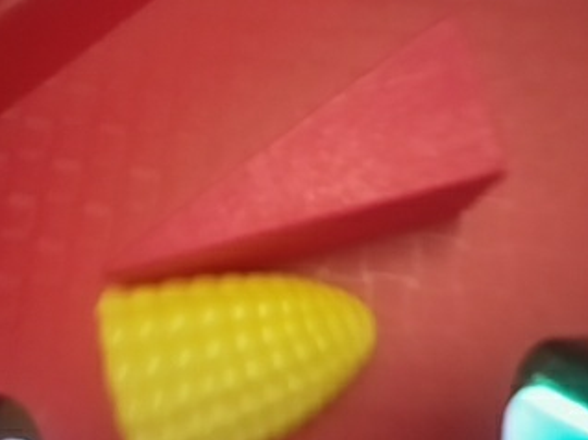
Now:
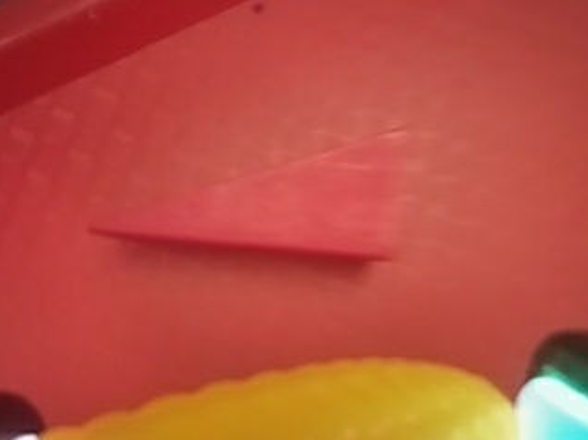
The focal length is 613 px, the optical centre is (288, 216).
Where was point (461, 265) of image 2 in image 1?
[552, 182]
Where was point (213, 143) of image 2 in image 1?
[221, 112]
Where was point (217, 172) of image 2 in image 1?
[234, 144]
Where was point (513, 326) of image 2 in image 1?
out of view
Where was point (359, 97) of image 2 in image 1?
[378, 21]
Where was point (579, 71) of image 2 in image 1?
out of view
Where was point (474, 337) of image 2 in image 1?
out of view
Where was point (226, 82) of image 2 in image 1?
[220, 41]
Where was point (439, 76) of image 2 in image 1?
out of view
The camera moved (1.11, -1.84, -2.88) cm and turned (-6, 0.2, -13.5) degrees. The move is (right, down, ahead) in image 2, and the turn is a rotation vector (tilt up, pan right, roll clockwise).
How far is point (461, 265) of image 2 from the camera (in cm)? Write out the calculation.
Same point in image 1: (552, 182)
Lens distortion: small
With the camera's turn undone = (552, 182) rotated by (6, -0.2, 13.5) degrees = (559, 181)
Parallax in x = 559 - 461 = 98 px
Pixels from centre = 559 - 288 = 271 px
Depth = (focal length × move right - pixels from centre × move ahead) / parallax = (613 × 1.11 - 271 × (-2.88)) / 98 = (680.43 - (-780.48)) / 98 = 1460.91 / 98 = 14.9 cm
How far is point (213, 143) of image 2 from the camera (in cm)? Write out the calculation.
Same point in image 1: (221, 112)
Lens distortion: small
With the camera's turn undone = (221, 112) rotated by (6, -0.2, 13.5) degrees = (252, 32)
Parallax in y = 32 - 143 = -111 px
Pixels from centre = 32 - 216 = -184 px
Depth = (focal length × move down - pixels from centre × move ahead) / parallax = (613 × (-1.84) - (-184) × (-2.88)) / (-111) = (-1127.92 - 529.92) / (-111) = -1657.84 / (-111) = 14.9 cm
